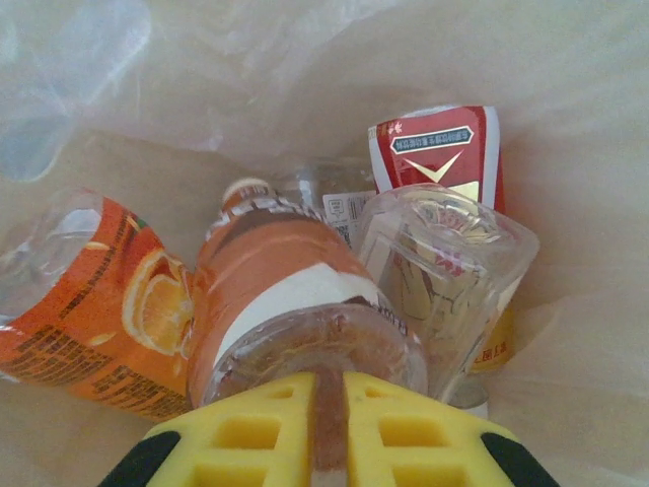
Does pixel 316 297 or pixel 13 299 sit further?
pixel 13 299

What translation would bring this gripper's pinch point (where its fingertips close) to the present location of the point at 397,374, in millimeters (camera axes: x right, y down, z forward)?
(17, -1, 6)

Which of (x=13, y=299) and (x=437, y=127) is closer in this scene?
(x=13, y=299)

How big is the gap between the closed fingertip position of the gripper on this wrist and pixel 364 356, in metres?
0.01

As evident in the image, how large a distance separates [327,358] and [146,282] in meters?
0.07

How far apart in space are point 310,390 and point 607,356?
0.414 ft

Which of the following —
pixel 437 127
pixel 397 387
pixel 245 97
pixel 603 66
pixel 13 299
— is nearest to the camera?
pixel 397 387

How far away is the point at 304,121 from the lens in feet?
0.83

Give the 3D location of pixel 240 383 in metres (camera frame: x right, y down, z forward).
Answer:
(-0.020, 0.032, 0.088)

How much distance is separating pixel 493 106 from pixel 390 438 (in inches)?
7.29

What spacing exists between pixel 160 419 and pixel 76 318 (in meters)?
0.06

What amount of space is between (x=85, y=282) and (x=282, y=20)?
0.487 ft

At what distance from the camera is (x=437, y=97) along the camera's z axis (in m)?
0.23

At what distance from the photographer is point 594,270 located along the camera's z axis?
0.16 meters

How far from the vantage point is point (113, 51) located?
0.16 meters

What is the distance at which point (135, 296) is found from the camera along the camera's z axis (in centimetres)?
12.3

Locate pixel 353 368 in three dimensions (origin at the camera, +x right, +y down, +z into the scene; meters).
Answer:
(0.006, 0.031, 0.094)

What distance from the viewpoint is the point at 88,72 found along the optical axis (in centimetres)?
15.6

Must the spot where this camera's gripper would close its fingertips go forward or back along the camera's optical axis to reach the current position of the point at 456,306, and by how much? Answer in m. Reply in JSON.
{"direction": "forward", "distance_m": 0.053}

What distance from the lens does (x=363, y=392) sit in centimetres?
7.9

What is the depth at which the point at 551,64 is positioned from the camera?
0.540 ft

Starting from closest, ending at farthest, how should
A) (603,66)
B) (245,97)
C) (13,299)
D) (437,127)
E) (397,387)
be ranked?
(397,387) < (13,299) < (603,66) < (437,127) < (245,97)

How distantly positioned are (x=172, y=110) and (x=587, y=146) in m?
0.19

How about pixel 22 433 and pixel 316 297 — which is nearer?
pixel 316 297

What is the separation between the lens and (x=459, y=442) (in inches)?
2.42

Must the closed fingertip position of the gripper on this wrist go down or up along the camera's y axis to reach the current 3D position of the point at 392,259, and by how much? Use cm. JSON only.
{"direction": "up", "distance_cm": 2.8}

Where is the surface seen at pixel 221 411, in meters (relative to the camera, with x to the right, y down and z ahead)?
(-0.019, 0.031, 0.070)
